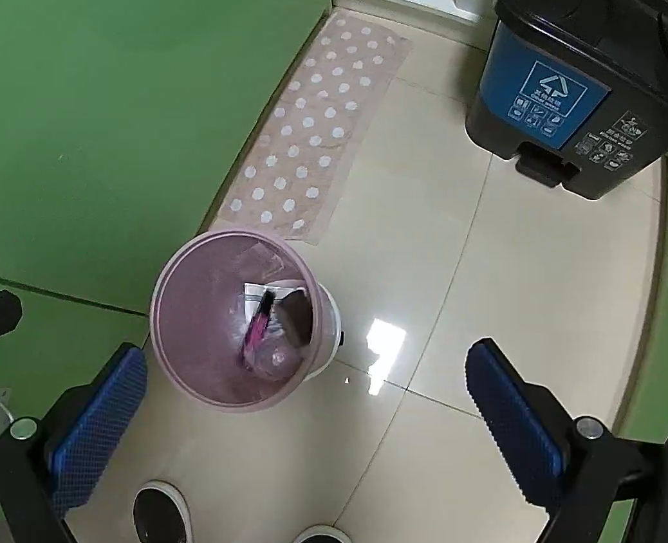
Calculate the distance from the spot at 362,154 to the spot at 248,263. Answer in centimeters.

About 37.9 cm.

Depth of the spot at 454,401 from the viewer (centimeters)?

Close to 68.1 cm.

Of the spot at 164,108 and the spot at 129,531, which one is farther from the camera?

The spot at 129,531 is deeper.

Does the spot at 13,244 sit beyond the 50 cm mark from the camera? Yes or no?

no

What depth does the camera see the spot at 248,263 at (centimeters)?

Looks like 54.4 cm.

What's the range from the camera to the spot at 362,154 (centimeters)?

The depth is 78.8 cm.

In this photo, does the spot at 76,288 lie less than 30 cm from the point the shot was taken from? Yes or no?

no

